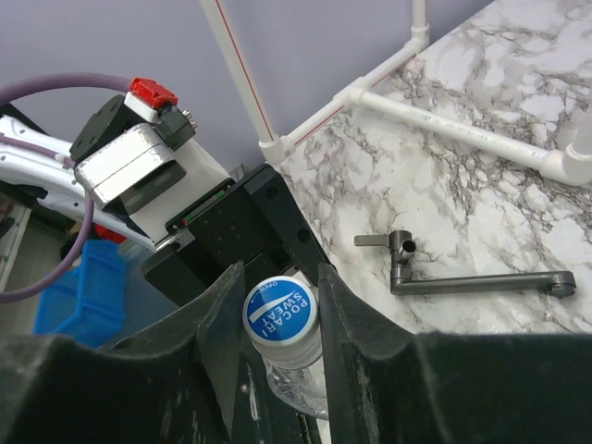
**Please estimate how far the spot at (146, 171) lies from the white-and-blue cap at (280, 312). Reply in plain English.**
Just about 8.9 centimetres.

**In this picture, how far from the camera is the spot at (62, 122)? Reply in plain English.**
62.0 centimetres, roughly.

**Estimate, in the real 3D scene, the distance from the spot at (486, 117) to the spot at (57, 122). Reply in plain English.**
Best guess: 69.9 centimetres.

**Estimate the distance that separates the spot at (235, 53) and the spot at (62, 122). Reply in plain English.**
Close to 37.1 centimetres.

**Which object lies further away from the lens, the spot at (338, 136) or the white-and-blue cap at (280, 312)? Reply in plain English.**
The spot at (338, 136) is further away.

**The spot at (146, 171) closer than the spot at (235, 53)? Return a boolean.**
True

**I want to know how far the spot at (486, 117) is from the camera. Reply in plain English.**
The depth is 53.5 centimetres.

